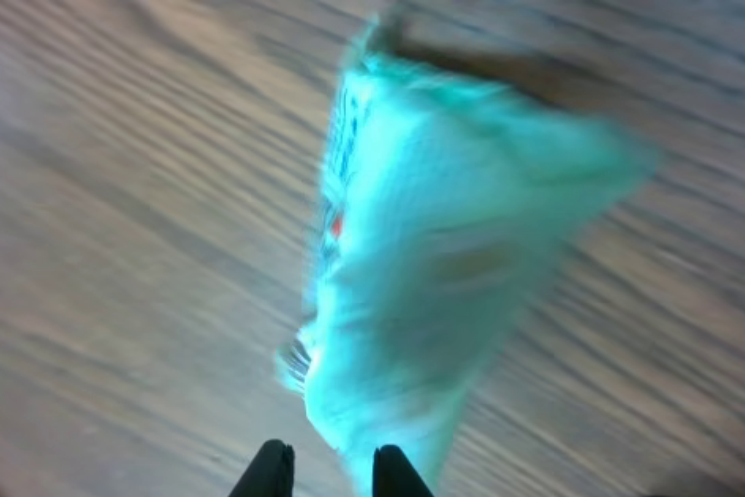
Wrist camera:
Is the snack bag at column 472, row 174 found on the right side of the jaws from the camera's view? Reply YES or NO.
YES
Is the gripper going to be short of the snack bag at column 472, row 174 even after moving 3 centimetres in the direction it points? Reply YES or NO.
YES
Up or down, and how much, to bring the fingers in line with the snack bag at column 472, row 174 in the wrist camera picture? Answer in a sentence.
The vertical component of the snack bag at column 472, row 174's offset from the gripper axis, in the wrist image, is 4.1 centimetres up.
